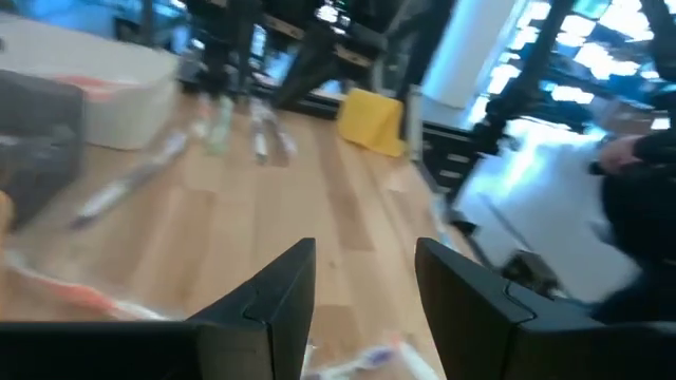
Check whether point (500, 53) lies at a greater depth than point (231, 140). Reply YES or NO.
YES

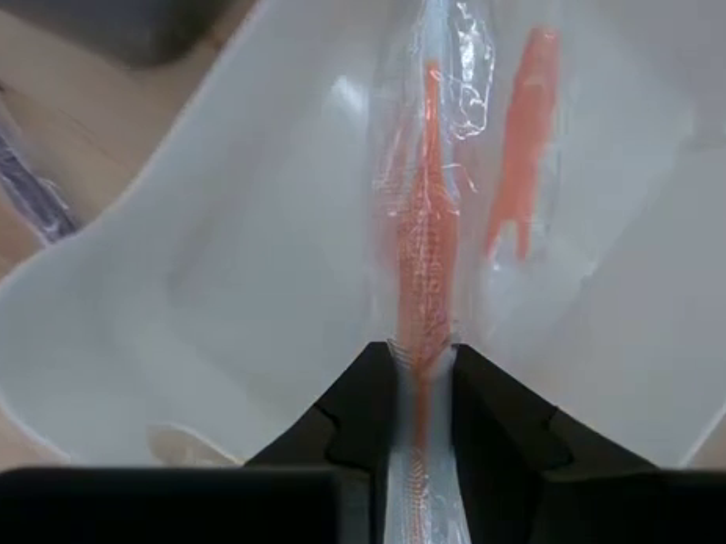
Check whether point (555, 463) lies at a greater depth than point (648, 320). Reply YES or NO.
NO

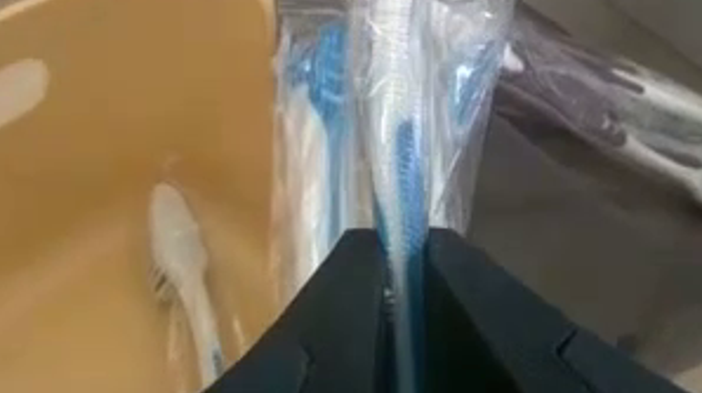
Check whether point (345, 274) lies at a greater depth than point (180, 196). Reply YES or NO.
NO

